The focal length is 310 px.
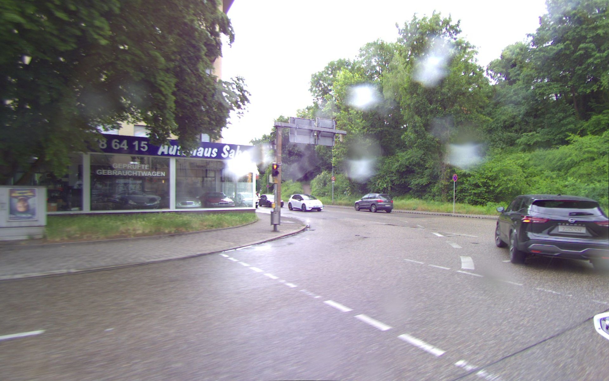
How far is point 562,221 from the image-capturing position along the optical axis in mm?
6234

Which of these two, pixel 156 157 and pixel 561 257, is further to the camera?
pixel 156 157

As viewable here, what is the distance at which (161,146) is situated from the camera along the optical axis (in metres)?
17.3

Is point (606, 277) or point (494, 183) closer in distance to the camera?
point (606, 277)

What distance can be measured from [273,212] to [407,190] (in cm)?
2786

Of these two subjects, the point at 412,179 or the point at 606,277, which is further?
the point at 412,179

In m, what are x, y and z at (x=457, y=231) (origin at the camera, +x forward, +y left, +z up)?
(13.02, -6.27, -1.54)

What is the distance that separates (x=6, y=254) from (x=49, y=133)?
10.2ft

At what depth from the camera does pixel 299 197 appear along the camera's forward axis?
94.4 feet

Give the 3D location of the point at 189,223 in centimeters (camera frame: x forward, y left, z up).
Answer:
(1213, 455, -116)

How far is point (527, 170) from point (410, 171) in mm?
11355

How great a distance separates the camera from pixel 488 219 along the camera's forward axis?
61.4 ft

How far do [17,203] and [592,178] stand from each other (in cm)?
3323

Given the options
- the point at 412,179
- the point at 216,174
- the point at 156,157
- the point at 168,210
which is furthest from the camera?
the point at 412,179

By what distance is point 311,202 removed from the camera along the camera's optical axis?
28.0 metres

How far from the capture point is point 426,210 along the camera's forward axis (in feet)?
89.8

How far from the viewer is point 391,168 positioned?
36.7 meters

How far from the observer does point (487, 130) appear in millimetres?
41636

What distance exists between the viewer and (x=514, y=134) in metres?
36.4

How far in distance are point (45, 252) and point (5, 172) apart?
387 cm

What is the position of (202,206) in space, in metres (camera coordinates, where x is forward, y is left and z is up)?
(18.52, 6.21, -0.79)

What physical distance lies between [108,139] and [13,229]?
8334 mm

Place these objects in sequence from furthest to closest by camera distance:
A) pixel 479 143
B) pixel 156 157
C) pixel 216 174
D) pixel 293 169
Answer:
pixel 293 169 > pixel 479 143 > pixel 216 174 > pixel 156 157
